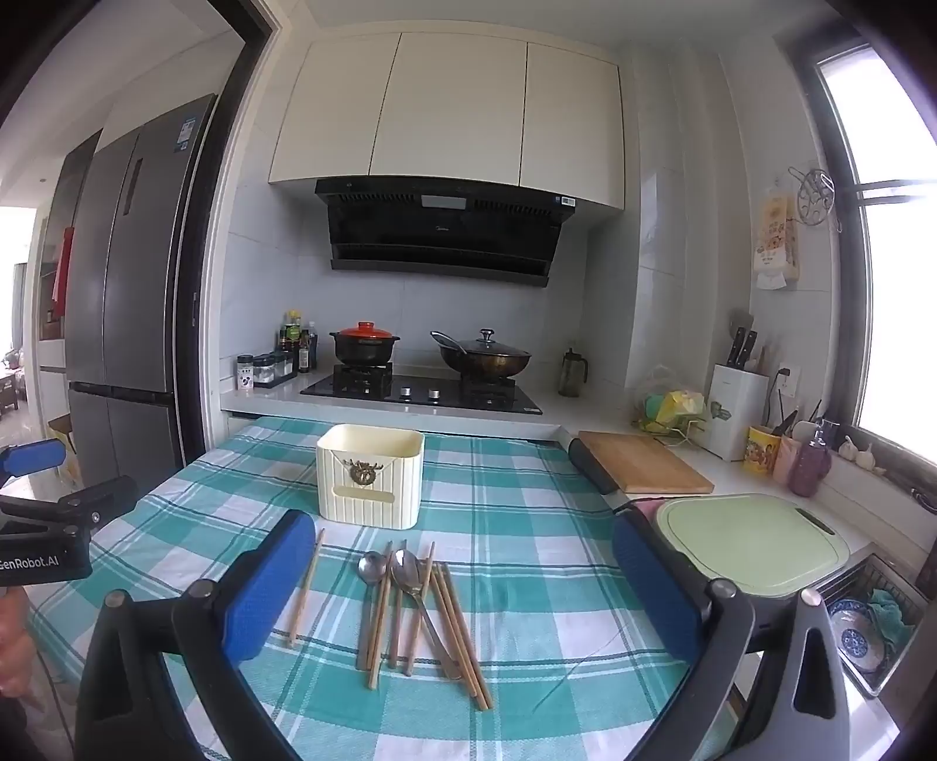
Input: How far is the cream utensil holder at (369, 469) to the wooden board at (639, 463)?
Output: ~20.9 in
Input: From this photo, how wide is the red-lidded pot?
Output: About 7.9 in, judging by the image.
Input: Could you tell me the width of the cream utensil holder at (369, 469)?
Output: Looks like 6.3 in.
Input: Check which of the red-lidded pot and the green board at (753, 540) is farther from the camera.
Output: The red-lidded pot is deeper.
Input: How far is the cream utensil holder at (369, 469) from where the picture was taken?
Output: 19.8 in from the camera.
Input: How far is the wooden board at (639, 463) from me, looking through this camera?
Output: 26.6 in, roughly.
